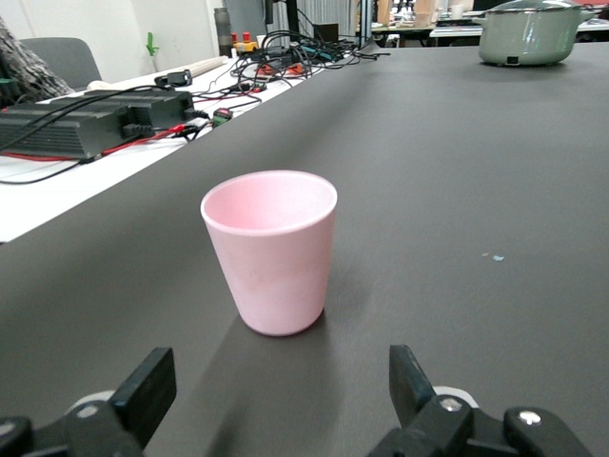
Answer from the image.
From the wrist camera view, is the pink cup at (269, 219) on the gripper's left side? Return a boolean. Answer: True
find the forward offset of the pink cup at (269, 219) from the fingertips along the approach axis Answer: ~0.082 m.
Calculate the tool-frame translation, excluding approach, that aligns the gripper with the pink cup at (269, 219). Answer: 0.015 m to the left, 0.064 m up.
